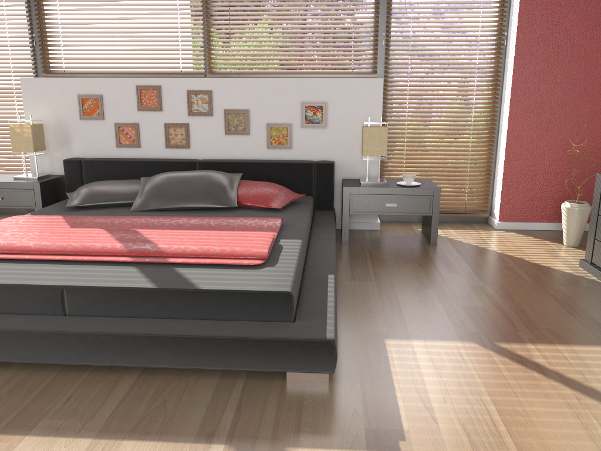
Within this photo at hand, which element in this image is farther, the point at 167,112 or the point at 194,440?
the point at 167,112

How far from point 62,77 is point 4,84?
51cm

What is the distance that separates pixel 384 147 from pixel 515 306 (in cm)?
159

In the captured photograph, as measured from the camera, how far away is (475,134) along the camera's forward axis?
4324mm

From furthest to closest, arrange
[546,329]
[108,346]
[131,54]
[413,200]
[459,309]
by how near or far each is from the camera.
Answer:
[131,54], [413,200], [459,309], [546,329], [108,346]

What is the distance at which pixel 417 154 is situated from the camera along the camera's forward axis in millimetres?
4394

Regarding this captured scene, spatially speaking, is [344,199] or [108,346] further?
[344,199]

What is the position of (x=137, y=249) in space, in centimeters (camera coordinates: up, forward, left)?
(-11, 243, 76)

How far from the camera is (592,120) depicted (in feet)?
13.4

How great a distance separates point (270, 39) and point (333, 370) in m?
3.15

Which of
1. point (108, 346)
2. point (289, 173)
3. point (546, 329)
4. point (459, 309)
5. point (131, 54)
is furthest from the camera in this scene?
point (131, 54)

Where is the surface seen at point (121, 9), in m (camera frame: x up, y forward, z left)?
(1.77, 4.27, 1.47)

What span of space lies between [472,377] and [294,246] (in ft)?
3.49

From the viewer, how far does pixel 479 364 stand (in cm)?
210

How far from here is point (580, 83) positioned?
4.02m

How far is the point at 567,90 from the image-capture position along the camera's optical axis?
13.3ft

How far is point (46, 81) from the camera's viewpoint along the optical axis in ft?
13.7

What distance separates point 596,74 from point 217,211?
3.06 meters

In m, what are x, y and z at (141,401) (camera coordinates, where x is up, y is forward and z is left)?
(-0.62, 1.83, 0.56)

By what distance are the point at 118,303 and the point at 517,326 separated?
1804 mm

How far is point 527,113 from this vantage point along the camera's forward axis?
410 cm

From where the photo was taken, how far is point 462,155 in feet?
14.3

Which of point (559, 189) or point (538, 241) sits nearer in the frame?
point (538, 241)
